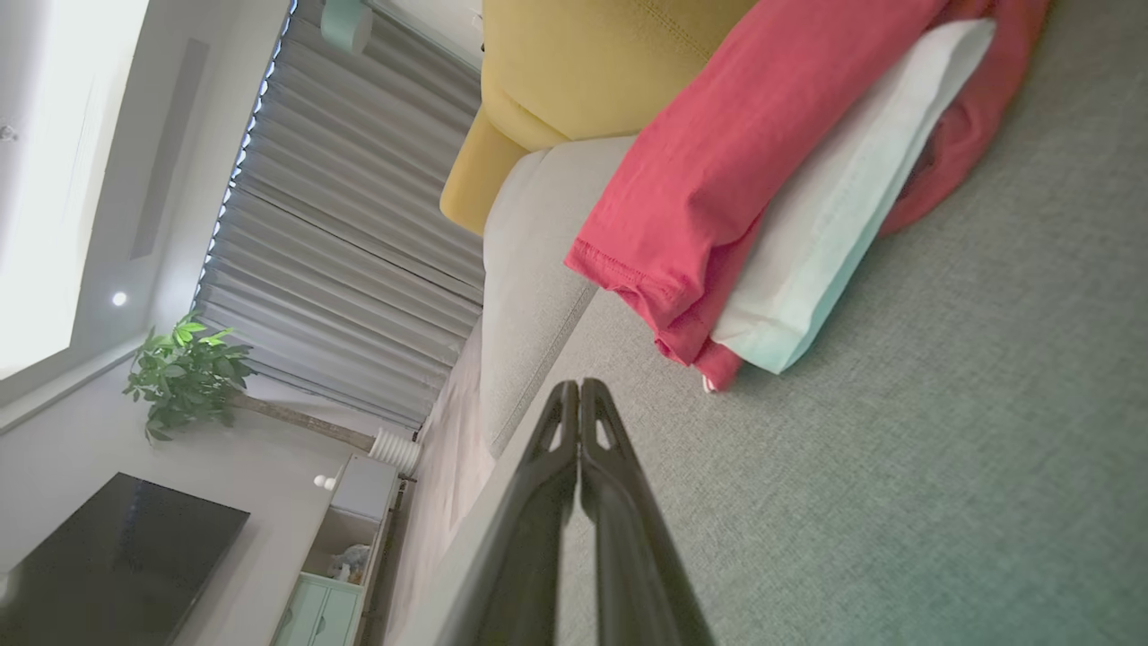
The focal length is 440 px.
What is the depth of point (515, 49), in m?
0.852
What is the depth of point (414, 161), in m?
3.311
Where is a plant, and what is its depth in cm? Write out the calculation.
Location: (183, 373)
Edges: (160, 440), (207, 333)
Span in the image = √((207 − 160)² + (440 − 333)²) = 117 px
Real span ≈ 74.5 cm
Depth = focal length × real span ÷ span in the image = 440 × 74.5 ÷ 117 = 280.2 cm
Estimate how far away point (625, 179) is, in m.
0.228
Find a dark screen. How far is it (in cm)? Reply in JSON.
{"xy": [117, 555], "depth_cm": 198.5}
